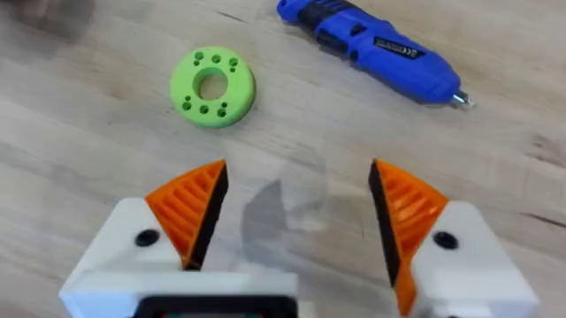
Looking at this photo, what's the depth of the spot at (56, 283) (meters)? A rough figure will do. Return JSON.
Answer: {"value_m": 0.35}
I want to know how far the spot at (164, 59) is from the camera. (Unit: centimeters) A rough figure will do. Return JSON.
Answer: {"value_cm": 37}
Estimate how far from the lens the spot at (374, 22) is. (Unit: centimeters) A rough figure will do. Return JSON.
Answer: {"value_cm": 33}
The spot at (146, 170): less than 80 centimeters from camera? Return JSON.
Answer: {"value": true}
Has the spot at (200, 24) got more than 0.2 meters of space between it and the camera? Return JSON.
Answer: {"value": true}
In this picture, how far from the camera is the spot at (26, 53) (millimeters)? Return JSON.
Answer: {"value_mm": 384}
